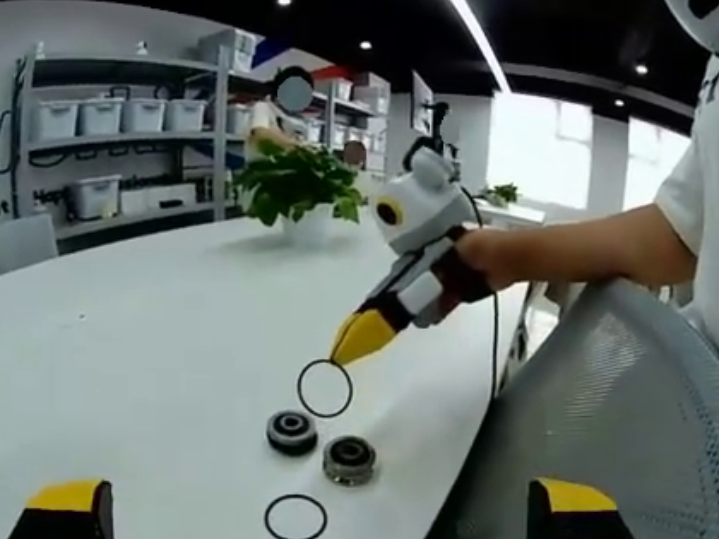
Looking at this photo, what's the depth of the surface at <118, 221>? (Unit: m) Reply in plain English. The range from the camera to the surface at <118, 221> is 1.932m.
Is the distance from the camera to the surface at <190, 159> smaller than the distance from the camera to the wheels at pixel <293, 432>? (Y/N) N.
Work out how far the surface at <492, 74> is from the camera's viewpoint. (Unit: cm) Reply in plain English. The surface at <492, 74> lies at roughly 491.1cm from the camera.
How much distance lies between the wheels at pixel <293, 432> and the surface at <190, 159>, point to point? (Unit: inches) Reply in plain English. Between the wheels at pixel <293, 432> and the surface at <190, 159>, the distance is 119.4in.
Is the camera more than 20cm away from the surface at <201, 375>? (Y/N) Y.
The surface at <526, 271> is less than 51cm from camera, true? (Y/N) Y.
